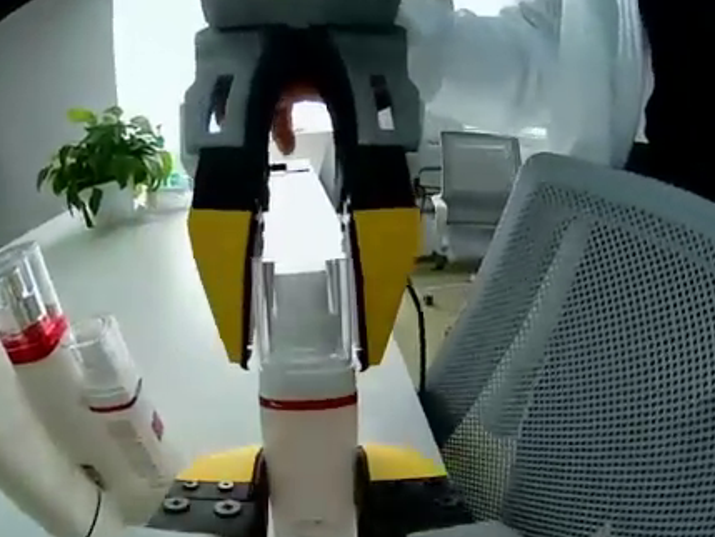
Prompt: Which is at a greater distance from the camera, the point at (529, 262) or the pump bottle at (307, 436)?
Response: The point at (529, 262)

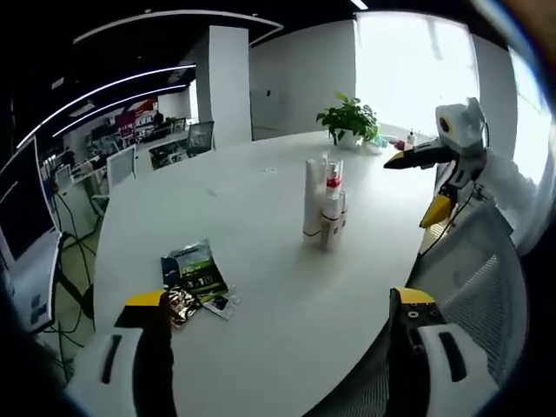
Prompt: Which is at a greater distance from the camera, the white round table at (261, 182) or the potted plant at (349, 117)?
Response: The potted plant

